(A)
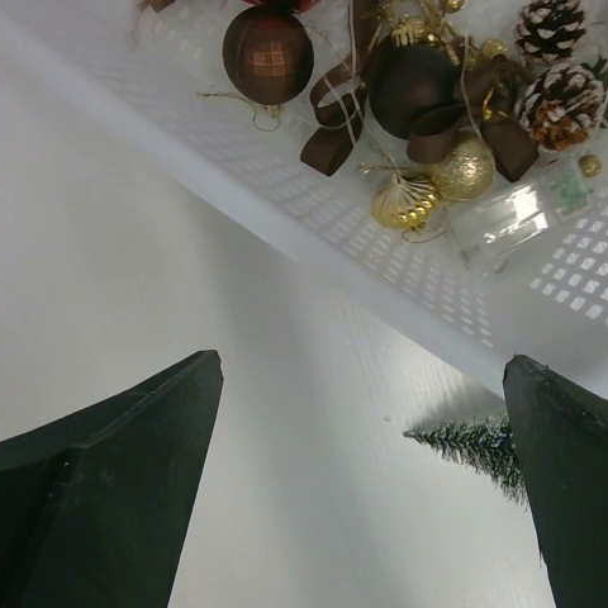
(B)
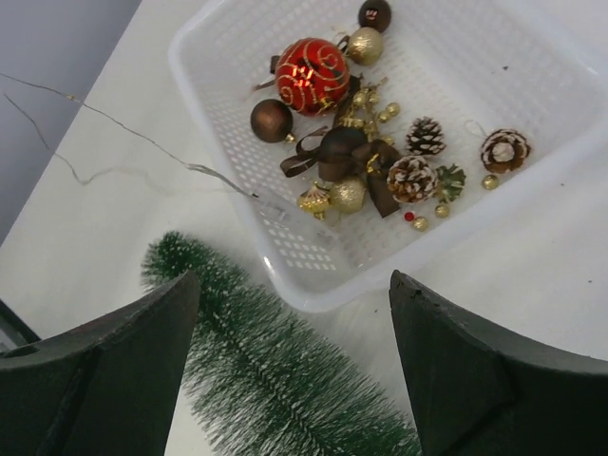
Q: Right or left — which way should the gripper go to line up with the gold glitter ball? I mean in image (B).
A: right
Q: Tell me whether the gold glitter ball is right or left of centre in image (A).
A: right
